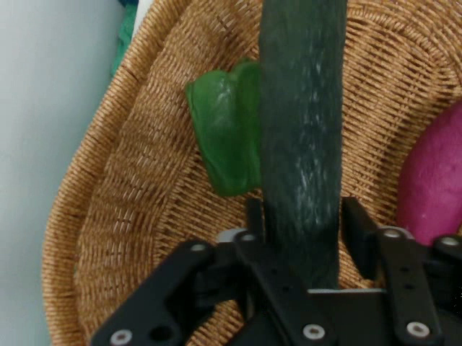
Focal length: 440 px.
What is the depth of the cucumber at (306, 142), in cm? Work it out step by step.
Real span ~ 3.1 cm
Endpoints: (262, 141), (341, 144)
Span in the image = sqrt((341 - 262)**2 + (144 - 141)**2) = 79 px
Distance from the camera = focal length * real span / span in the image = 440 * 3.1 / 79 = 17.3 cm
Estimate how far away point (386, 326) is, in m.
0.105
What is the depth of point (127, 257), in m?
0.309
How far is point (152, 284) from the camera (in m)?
0.122
